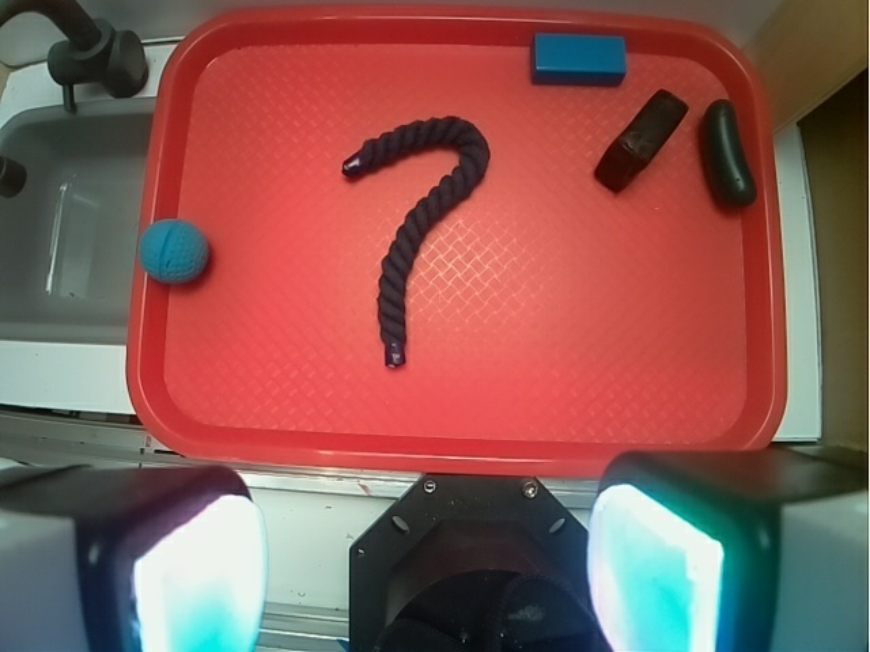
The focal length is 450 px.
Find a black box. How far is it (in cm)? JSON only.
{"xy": [642, 140], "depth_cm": 25.0}
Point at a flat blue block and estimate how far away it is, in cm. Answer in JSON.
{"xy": [578, 60], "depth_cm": 28.7}
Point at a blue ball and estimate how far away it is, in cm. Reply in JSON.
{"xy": [176, 253], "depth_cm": 26.9}
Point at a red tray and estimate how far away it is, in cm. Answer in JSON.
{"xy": [272, 394], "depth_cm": 28.7}
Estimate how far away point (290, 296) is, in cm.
29.2
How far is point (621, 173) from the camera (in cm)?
26.9
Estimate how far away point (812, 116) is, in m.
0.28
